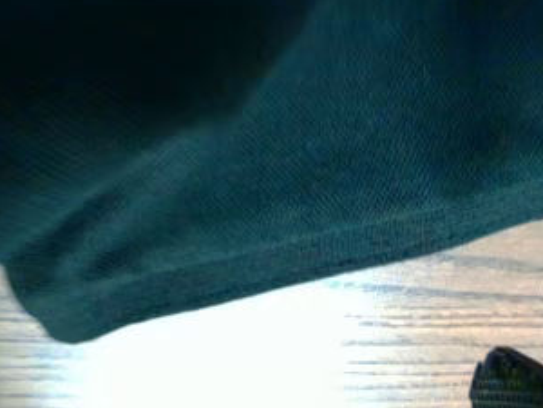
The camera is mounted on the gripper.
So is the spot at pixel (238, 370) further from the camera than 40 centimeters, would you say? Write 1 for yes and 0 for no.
0
